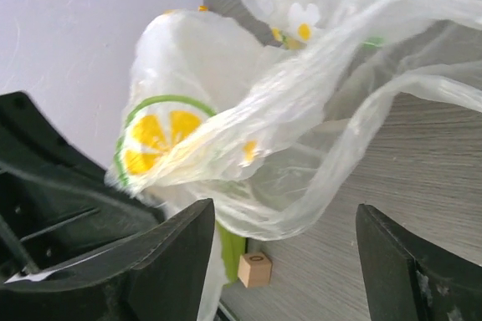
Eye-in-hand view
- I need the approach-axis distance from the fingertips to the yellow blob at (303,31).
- 0.119 m ahead.
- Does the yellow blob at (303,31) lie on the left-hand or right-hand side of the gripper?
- I'm going with right.
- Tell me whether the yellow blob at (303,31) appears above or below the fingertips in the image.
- The yellow blob at (303,31) appears above the fingertips in the image.
